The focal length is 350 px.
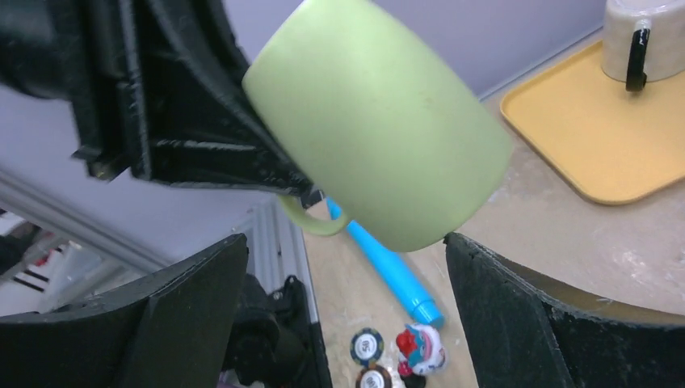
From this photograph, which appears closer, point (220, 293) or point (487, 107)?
point (220, 293)

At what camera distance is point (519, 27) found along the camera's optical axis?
515 mm

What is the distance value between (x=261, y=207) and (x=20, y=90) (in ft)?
1.55

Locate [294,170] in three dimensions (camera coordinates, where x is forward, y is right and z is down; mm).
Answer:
(177, -28, -14)

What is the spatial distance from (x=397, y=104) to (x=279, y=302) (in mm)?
397

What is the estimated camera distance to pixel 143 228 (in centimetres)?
60.8

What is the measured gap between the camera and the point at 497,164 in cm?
13.8

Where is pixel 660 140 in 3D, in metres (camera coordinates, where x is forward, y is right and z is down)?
(0.354, 0.318, -0.060)

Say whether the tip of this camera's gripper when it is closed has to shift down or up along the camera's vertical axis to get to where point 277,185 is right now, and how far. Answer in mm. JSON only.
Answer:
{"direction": "up", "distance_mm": 33}

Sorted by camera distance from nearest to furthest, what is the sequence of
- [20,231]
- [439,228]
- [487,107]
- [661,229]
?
[439,228]
[661,229]
[487,107]
[20,231]

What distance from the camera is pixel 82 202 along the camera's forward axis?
54.7 cm

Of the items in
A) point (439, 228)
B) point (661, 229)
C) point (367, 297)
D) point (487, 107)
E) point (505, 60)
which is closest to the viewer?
point (439, 228)

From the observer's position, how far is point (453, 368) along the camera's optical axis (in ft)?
1.08

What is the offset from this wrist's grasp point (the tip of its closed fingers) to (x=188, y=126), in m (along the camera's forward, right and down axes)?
(0.017, -0.074, -0.060)

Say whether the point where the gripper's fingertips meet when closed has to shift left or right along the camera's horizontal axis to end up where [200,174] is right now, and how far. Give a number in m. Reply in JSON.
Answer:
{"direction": "left", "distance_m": 0.072}

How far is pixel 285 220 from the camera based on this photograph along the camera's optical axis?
576 mm

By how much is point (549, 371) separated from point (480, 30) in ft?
1.76

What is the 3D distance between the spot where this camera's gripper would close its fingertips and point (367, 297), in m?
0.29

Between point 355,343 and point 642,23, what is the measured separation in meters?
0.45

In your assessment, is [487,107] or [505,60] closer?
[487,107]

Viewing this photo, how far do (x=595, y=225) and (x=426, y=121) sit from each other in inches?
12.00

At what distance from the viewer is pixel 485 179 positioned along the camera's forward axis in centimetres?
13.5

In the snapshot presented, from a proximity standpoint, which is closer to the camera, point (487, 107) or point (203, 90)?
point (203, 90)

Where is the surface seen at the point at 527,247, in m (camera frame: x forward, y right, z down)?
(0.361, 0.185, 0.050)

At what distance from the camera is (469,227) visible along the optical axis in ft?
1.34

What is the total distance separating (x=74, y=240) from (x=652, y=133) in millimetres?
793

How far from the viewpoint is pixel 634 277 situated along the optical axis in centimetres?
30.0
